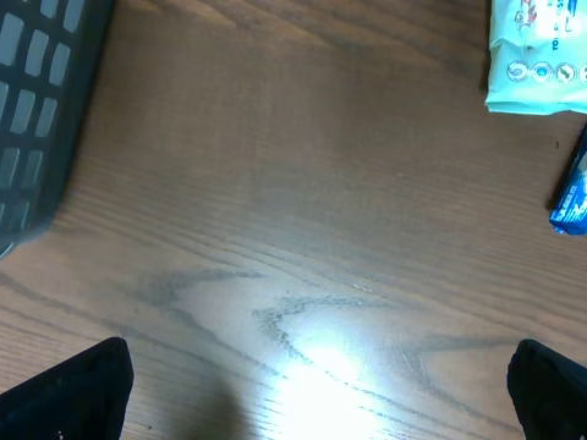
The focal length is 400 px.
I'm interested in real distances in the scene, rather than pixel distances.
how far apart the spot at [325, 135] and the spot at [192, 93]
roughly 108 millimetres
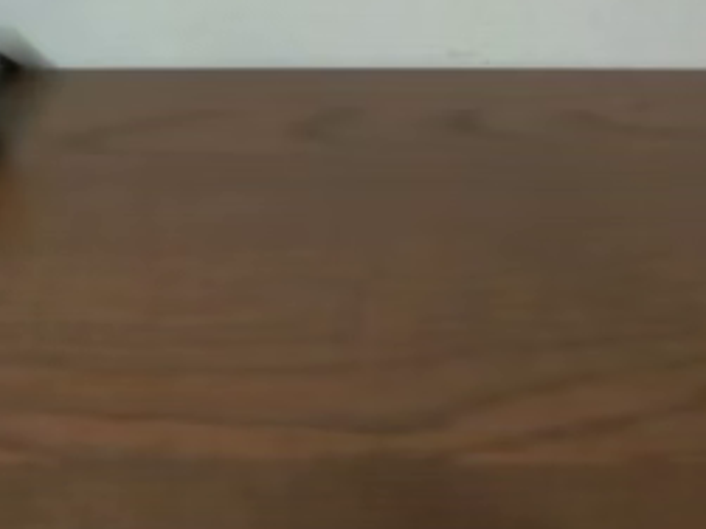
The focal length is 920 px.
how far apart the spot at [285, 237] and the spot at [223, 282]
roughly 44 millimetres
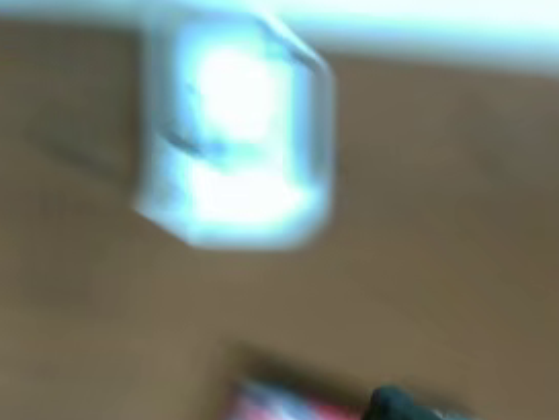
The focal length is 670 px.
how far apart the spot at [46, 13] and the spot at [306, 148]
roughly 214 millimetres
